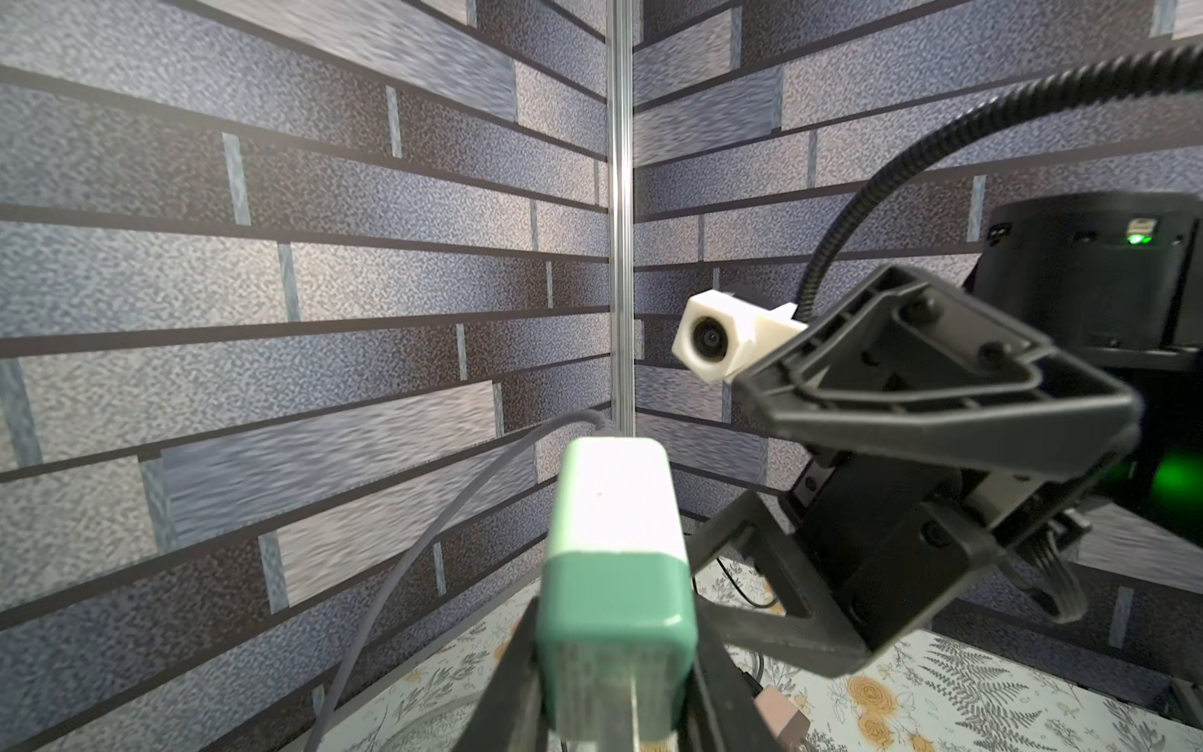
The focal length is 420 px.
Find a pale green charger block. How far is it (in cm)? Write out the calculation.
Pixel: (616, 638)
Opposite edges: (541, 588), (691, 588)
Size in pixels = 691 - 541 = 150 px
Physical size ~ 2.5 cm
Depth = focal length * physical size / size in pixels = 420 * 2.5 / 150 = 7.0 cm
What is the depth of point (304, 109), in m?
0.415
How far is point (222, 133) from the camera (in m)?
0.369
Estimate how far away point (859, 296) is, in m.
0.121
